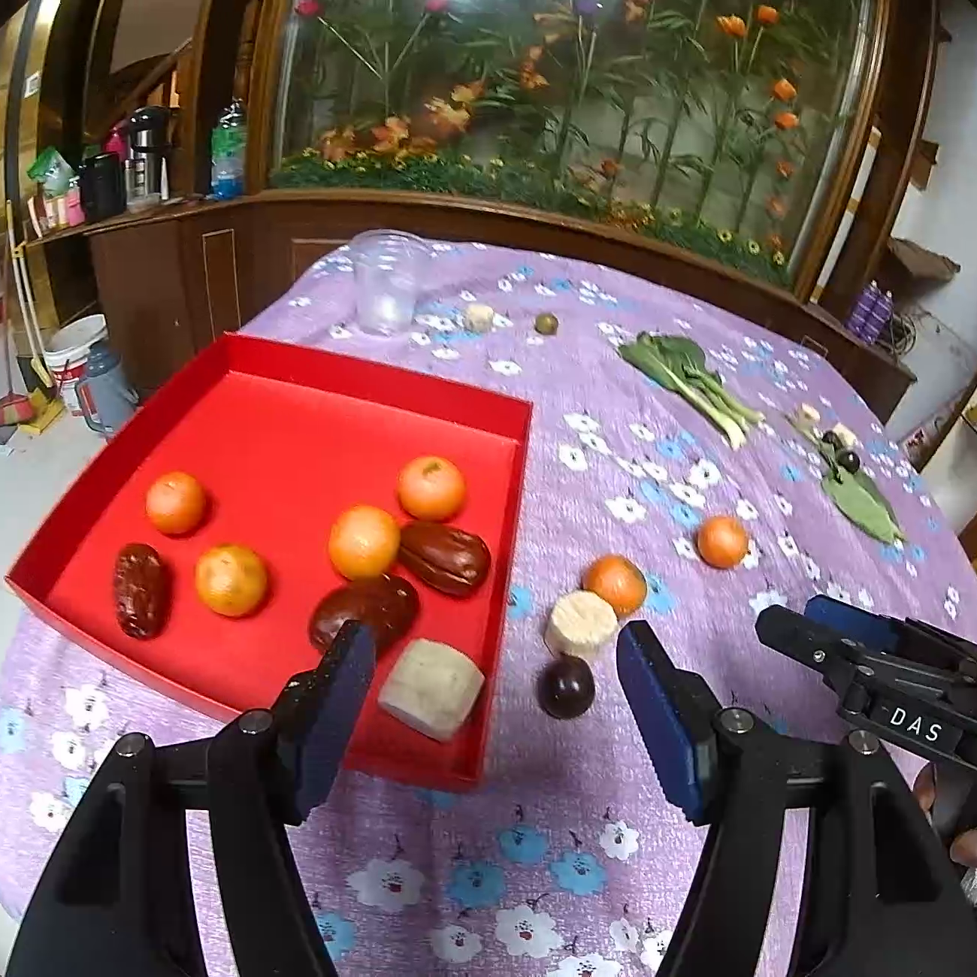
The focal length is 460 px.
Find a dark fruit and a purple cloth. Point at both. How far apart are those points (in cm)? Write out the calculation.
Dark fruit: pixel (567, 680), depth ≈ 18.3 cm
Purple cloth: pixel (563, 869), depth ≈ 13.9 cm
Gap across the image ≈ 7.0 cm
Depth gap = 18.3 - 13.9 = 4.4 cm
Total distance = √(gap across the image² + depth gap²) = √(7.0² + 4.4²) = 8.3 cm
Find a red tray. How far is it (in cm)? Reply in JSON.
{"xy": [291, 436], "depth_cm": 27.1}
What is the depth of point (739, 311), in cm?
127.4
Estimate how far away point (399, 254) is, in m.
0.358
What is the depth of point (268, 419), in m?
0.276
